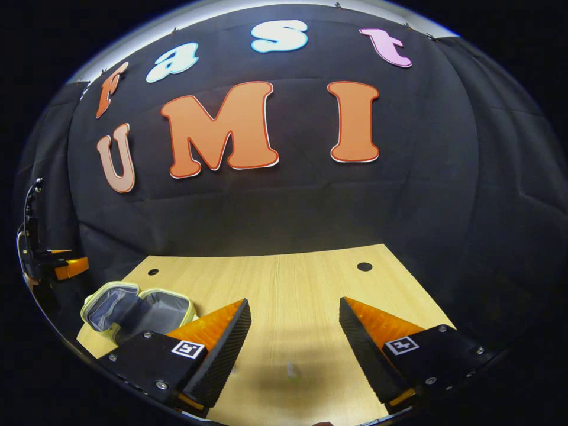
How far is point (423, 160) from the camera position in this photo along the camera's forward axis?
1.682ft

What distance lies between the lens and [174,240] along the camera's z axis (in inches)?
27.19

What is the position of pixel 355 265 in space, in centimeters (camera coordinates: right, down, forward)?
(24.4, 20.3, 59.3)

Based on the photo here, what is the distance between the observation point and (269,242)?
68.8 centimetres

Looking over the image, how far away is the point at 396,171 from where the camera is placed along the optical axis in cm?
54.4

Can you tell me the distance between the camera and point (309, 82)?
41.7 cm

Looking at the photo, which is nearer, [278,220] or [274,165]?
[274,165]

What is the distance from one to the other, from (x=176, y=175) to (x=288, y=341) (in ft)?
2.082

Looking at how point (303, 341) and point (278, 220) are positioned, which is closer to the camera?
point (303, 341)

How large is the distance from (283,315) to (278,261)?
269 mm

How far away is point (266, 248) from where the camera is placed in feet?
2.299

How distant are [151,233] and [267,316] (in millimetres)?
619

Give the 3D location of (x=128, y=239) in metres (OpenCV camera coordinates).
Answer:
(-0.757, 0.139, 0.690)

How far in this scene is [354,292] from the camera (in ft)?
1.548

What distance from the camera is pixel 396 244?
690mm

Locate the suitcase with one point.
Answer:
(137,310)

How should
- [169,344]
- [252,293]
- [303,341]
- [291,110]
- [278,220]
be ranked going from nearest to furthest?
[169,344] → [303,341] → [291,110] → [252,293] → [278,220]

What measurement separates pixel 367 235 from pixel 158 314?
0.787m
